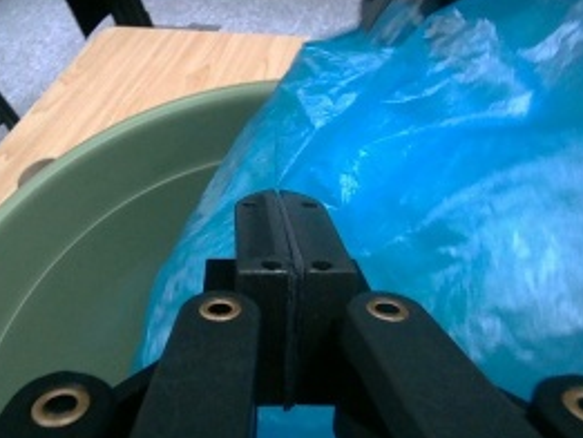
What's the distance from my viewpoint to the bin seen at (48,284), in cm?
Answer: roughly 18.1 centimetres
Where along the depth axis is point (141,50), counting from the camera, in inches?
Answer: roughly 22.3 inches
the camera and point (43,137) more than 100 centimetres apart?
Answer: no
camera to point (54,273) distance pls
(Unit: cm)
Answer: roughly 18.3 centimetres
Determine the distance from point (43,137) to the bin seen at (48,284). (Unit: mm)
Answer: roughly 377 millimetres
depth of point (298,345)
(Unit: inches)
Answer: roughly 3.3 inches
